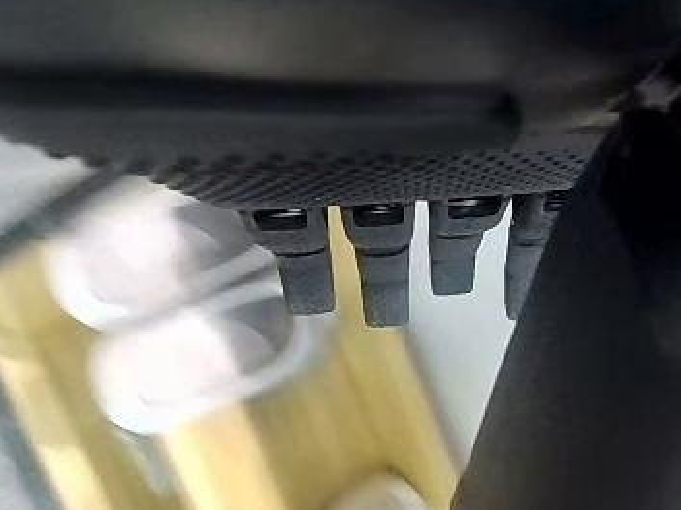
**Let me know the depth of the surface at [70, 138]. In metres, please. Digits only.**
0.072

**Let me know the depth of the surface at [243, 119]. In metres, please. Digits only.**
0.066

**Let me know the depth of the surface at [220, 192]. In metres, please. Digits only.**
0.094

**Let me know the depth of the surface at [76, 128]. In metres, please. Digits only.**
0.070

**Let me know the depth of the surface at [286, 189]. In metres, please. Digits only.**
0.090

**Let me know the depth of the surface at [291, 264]. In metres, please. Digits only.**
0.147

